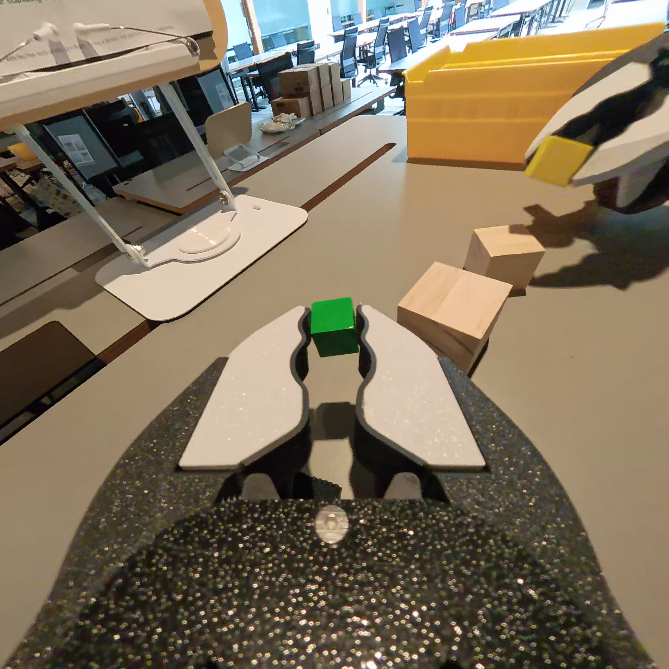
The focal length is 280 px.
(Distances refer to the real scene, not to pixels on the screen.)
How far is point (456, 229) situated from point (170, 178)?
2.03 m

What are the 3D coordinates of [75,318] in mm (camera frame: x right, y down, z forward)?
(-261, -16, 283)

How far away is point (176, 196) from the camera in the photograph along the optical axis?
5.039 feet

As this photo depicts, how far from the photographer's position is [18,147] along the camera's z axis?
103.59 inches

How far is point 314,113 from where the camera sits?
2.28 metres

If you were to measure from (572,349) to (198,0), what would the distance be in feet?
1.54

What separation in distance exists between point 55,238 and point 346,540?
2.15m

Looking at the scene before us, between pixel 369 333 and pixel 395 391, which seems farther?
pixel 369 333

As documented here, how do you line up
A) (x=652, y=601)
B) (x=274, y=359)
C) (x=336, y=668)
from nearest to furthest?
(x=336, y=668) → (x=274, y=359) → (x=652, y=601)

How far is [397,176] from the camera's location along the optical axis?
0.41 metres

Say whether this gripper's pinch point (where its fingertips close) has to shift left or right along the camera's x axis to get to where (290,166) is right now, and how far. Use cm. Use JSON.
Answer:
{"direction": "left", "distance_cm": 7.7}

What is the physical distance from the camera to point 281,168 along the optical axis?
1.583 ft

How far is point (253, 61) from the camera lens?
195.18 inches

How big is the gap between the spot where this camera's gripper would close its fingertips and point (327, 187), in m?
0.34

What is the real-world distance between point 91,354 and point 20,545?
14.0 cm

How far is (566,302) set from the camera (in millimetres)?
220

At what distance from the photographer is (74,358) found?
247 mm

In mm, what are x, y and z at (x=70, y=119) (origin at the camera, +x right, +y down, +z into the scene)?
(-1448, -1177, 1538)

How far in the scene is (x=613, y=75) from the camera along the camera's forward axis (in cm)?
20.1

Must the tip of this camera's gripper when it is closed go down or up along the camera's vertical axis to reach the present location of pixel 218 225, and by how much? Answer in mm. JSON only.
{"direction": "up", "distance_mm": 128}

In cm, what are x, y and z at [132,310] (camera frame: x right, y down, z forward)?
(-20.2, -2.4, 28.0)

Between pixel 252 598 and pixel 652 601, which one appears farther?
pixel 652 601

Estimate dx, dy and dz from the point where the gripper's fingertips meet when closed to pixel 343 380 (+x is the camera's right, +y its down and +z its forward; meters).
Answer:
(0.006, 0.043, 0.056)

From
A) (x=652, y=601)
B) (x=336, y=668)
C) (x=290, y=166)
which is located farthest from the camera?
(x=290, y=166)

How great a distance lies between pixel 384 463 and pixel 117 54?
0.40m

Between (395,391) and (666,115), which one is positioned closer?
(395,391)

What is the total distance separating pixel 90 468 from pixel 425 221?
14.41 inches
